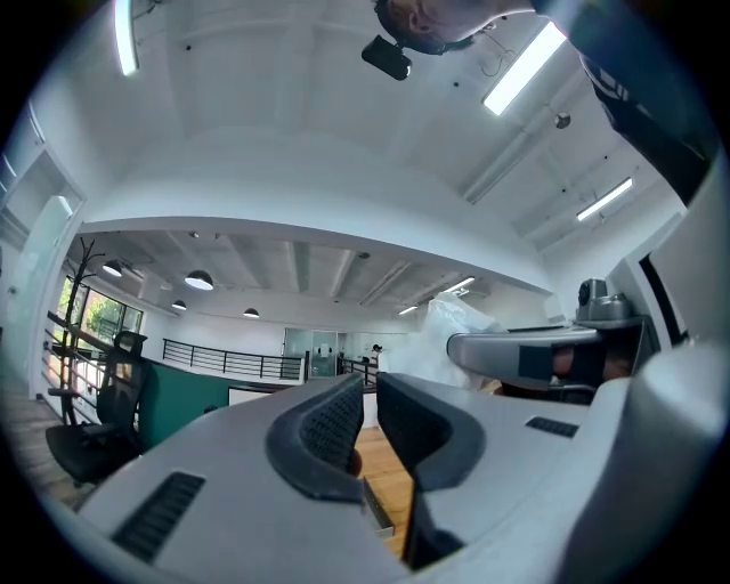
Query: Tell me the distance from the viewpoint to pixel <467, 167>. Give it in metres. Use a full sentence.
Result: Relative to the camera, pixel <467, 167> sits at a depth of 2.02m.
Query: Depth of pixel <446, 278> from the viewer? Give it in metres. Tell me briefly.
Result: Pixel <446, 278> has a depth from the camera of 4.72m.
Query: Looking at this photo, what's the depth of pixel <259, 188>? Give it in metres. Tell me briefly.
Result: The camera depth at pixel <259, 188> is 1.28m.
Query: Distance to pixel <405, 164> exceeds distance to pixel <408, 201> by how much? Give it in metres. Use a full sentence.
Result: The offset in depth of pixel <405, 164> relative to pixel <408, 201> is 0.29m.
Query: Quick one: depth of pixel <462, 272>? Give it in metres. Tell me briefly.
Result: Looking through the camera, pixel <462, 272> is about 1.93m away.
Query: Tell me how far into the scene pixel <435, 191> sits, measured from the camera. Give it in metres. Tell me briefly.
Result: Measured from the camera, pixel <435, 191> is 2.09m away.
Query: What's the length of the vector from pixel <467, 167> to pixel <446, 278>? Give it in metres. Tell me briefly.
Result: Measured point to point, pixel <467, 167> and pixel <446, 278> are 3.20m apart.
